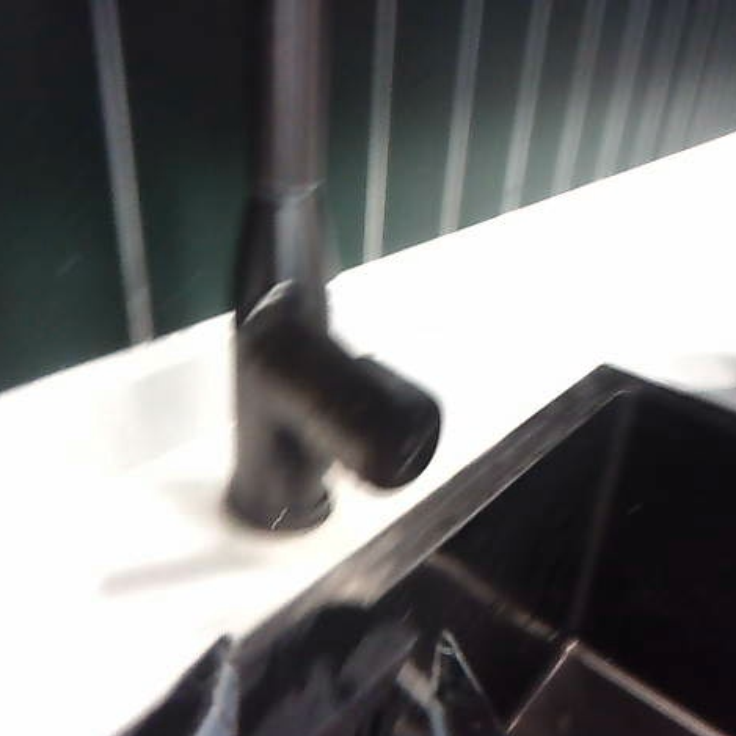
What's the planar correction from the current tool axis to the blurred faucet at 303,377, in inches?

1.2 inches left, then 1.8 inches down

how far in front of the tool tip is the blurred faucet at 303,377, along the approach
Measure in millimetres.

160 millimetres

